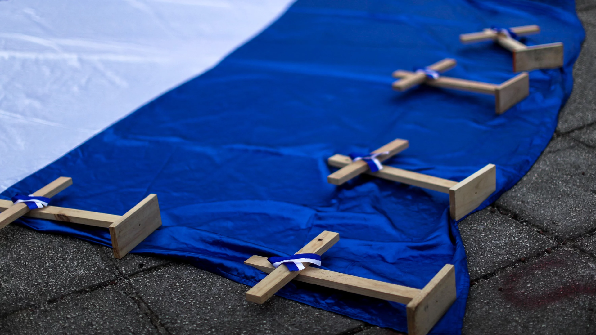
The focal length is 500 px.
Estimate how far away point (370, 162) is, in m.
2.45
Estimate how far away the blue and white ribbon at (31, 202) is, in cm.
226.8
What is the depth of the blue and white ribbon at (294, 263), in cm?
181.5
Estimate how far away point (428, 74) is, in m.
3.28
